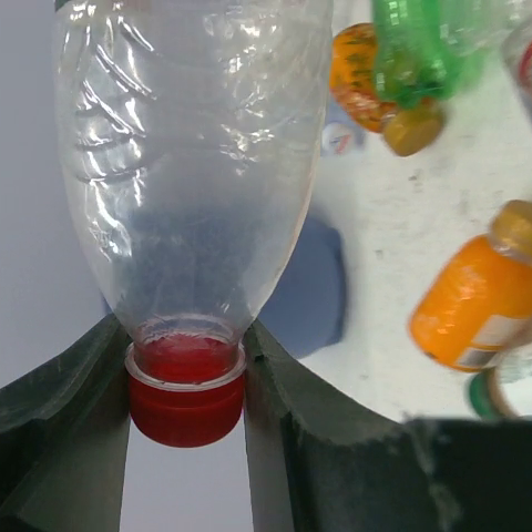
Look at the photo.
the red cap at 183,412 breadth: 2.7 centimetres
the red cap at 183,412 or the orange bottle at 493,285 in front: The red cap
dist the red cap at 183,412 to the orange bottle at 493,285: 26.9 centimetres
